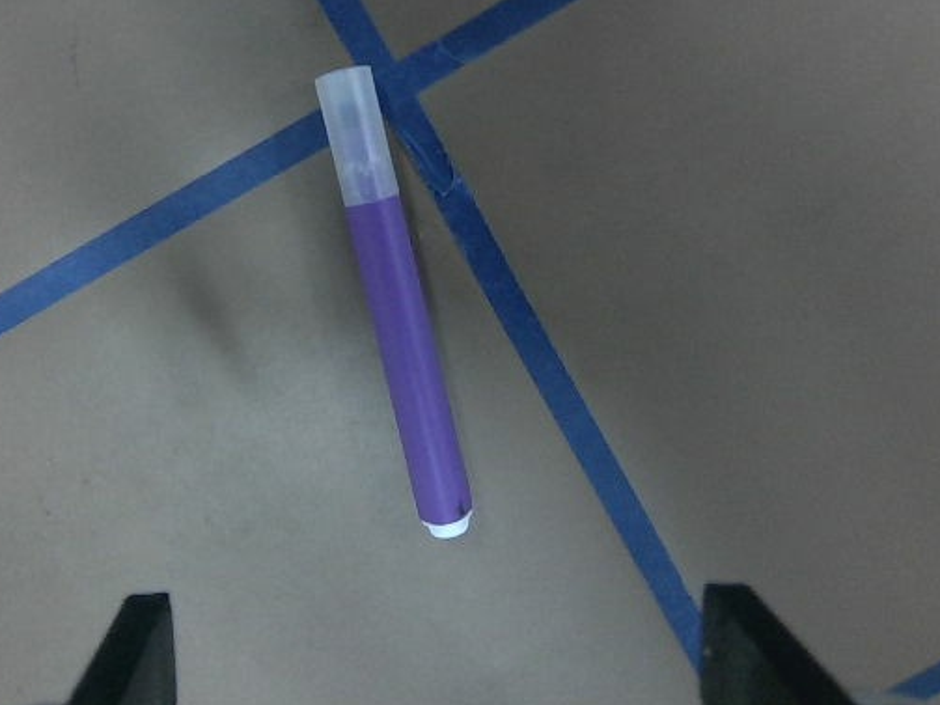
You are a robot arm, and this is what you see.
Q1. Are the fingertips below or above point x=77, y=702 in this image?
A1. above

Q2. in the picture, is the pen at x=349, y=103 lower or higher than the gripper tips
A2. higher

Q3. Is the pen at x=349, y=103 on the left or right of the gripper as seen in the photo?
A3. left

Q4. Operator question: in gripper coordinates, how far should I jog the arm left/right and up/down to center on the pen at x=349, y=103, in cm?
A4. left: 1.7 centimeters, up: 10.0 centimeters

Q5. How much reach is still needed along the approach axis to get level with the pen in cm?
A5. 7.9 centimeters

